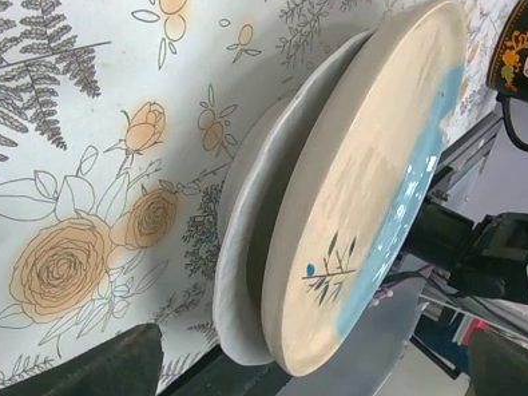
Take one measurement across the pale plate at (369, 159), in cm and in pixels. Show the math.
Actual size ≈ 17.2 cm
Edges: (280, 363), (438, 0)
Apparent size = √((438 − 280)² + (363 − 0)²) = 396 px
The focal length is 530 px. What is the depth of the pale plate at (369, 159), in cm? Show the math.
Depth = focal length × actual size ÷ apparent size = 530 × 17.2 ÷ 396 = 23.0 cm
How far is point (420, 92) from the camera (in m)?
0.28
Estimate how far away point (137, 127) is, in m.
0.18
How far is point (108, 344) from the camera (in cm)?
12.4
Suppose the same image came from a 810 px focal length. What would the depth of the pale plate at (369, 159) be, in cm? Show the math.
Depth = focal length × actual size ÷ apparent size = 810 × 17.2 ÷ 396 = 35.2 cm
